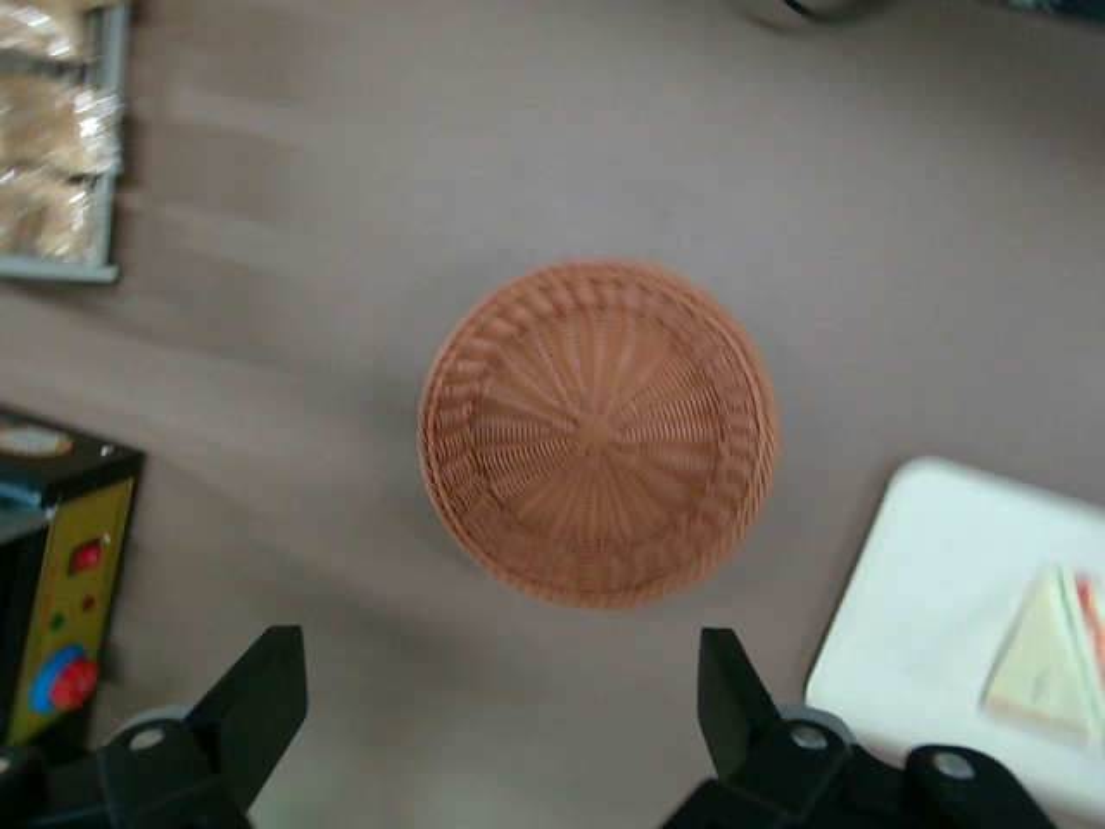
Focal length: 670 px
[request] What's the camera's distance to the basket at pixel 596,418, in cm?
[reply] around 59.0 centimeters
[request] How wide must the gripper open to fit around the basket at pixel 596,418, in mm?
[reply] around 290 millimeters
